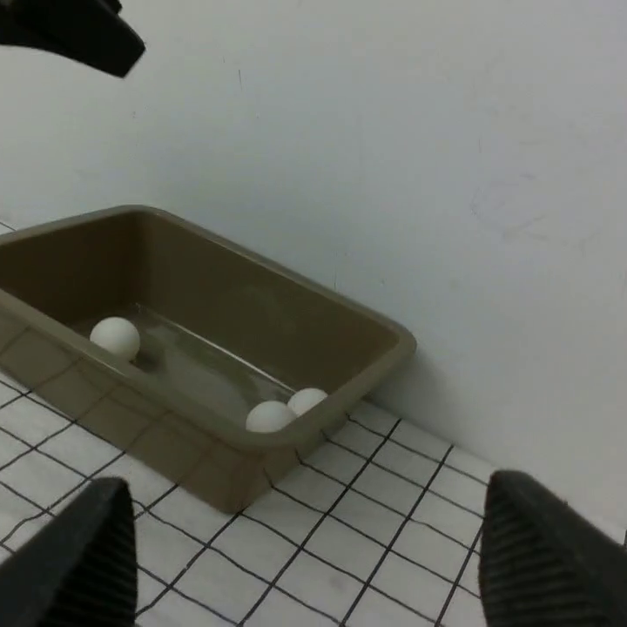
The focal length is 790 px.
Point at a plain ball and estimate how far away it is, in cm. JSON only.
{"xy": [115, 333], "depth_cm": 61.7}
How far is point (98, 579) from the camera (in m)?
0.097
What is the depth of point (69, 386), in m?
0.554
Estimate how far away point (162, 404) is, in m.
0.477
